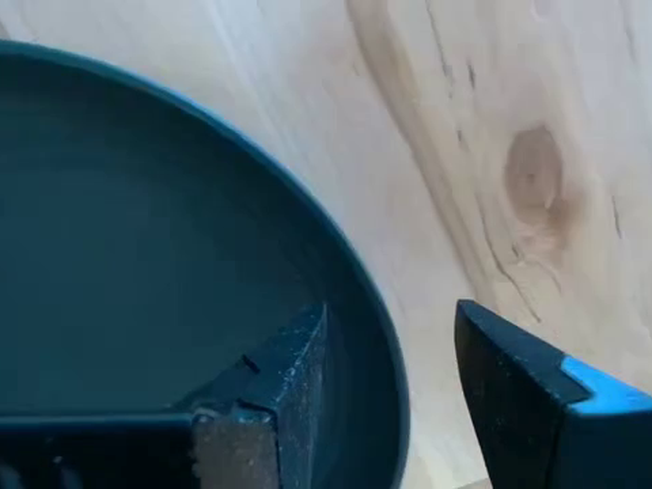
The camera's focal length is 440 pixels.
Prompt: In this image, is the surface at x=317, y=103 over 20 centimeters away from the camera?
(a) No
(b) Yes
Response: a

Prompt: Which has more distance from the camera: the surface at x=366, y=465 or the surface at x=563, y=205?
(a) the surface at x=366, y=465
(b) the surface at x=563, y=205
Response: a

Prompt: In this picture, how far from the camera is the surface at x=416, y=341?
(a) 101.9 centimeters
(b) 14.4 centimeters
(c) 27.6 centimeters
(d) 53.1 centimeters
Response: b

